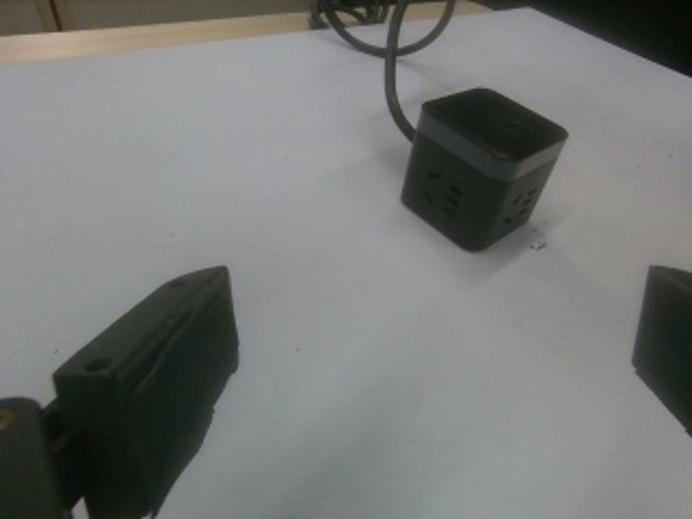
Question: Not the pixel distance, the real one: how far is the cube at <483, 167> from the spot at pixel <139, 143> (centimeters)? Return JSON.
Answer: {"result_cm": 18.9}

Question: I need to know which is nearer the camera, the spot at pixel <323, 61> or the spot at pixel <180, 435>. Return JSON.
Answer: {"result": "spot at pixel <180, 435>"}

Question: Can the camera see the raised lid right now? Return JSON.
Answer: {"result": false}

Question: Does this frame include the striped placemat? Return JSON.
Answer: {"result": false}

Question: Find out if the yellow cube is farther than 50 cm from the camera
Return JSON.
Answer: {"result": null}

